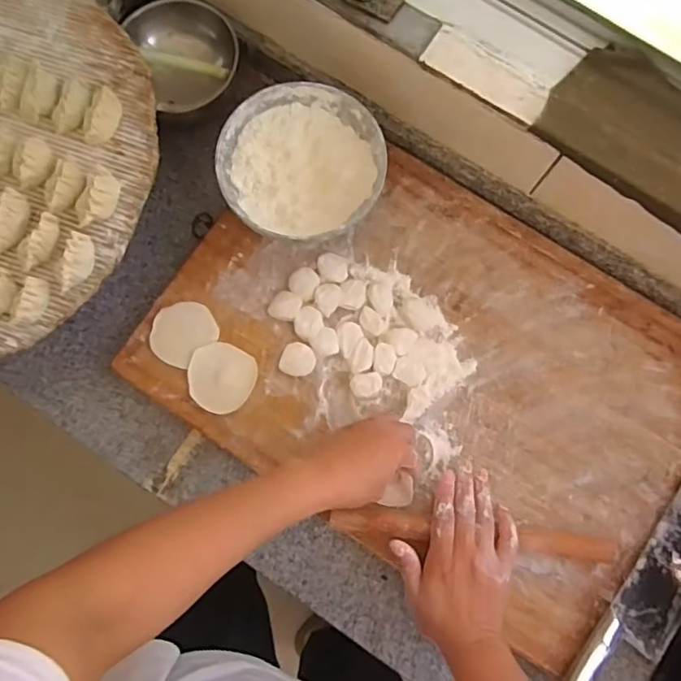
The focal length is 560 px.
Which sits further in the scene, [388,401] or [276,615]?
[276,615]

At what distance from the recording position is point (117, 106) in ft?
1.778

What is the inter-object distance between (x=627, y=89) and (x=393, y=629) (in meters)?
0.576

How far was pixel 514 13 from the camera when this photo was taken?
1.774ft

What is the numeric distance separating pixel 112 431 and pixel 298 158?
363 mm

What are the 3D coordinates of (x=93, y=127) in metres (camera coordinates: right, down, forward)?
(-0.230, -0.198, 0.524)

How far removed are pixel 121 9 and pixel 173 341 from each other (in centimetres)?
37.5

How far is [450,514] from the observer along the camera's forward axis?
0.540 meters

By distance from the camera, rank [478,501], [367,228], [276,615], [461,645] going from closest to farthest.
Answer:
[461,645] → [478,501] → [367,228] → [276,615]

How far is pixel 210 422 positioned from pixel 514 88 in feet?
1.454

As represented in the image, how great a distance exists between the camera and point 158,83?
2.118 feet

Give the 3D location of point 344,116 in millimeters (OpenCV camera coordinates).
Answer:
(4, -241, 605)

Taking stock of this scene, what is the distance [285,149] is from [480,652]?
521mm

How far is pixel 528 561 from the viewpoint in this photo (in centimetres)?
57.0

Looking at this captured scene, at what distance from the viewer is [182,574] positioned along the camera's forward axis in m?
0.412

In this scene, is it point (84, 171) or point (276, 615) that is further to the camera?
point (276, 615)

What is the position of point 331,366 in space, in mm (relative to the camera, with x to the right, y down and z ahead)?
(-10, 28, 604)

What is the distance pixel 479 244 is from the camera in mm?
632

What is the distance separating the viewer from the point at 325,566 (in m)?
0.592

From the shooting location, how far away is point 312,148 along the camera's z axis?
0.613 meters

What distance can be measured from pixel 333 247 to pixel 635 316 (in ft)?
1.112

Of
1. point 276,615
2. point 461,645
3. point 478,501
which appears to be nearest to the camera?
point 461,645

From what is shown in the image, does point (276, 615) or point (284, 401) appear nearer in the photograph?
point (284, 401)
